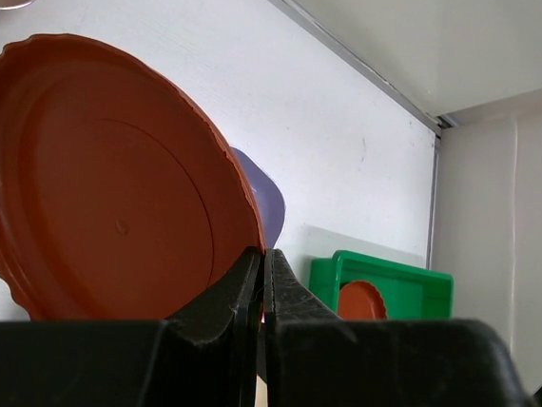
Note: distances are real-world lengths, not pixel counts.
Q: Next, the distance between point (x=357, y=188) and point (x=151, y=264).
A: 0.52 m
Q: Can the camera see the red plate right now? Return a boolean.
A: True
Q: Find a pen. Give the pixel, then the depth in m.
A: I don't see a pen.
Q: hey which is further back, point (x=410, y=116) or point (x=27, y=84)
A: Point (x=410, y=116) is more distant.
